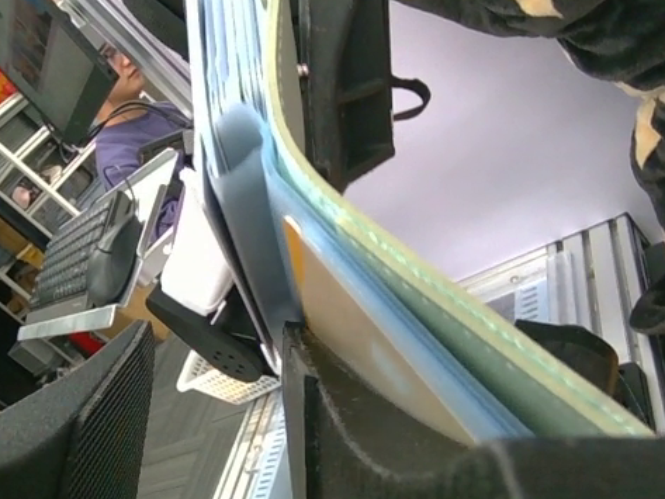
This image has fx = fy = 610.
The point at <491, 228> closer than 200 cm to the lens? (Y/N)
Y.
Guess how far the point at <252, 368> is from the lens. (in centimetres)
52.3 cm.
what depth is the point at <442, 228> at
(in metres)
0.776 m.
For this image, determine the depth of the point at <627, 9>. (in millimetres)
407 mm.
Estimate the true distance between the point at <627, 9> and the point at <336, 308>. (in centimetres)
37.8 cm.
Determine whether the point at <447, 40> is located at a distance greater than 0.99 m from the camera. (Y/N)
N.
